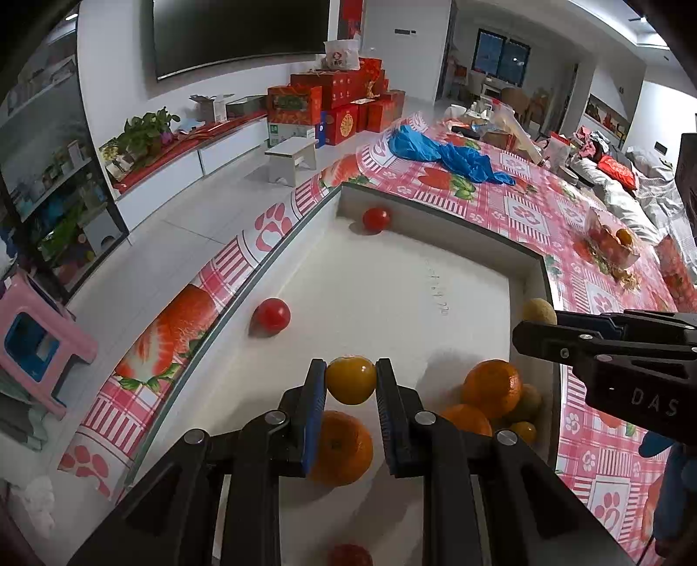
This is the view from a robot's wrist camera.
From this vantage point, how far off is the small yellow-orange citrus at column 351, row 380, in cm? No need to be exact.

11 centimeters

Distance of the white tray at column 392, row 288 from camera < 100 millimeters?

Nope

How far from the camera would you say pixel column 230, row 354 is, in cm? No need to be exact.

16 centimeters

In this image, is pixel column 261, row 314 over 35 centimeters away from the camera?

Nope

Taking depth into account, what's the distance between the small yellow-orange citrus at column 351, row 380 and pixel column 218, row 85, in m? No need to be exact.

2.04 meters

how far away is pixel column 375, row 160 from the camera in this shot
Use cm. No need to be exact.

35 centimeters

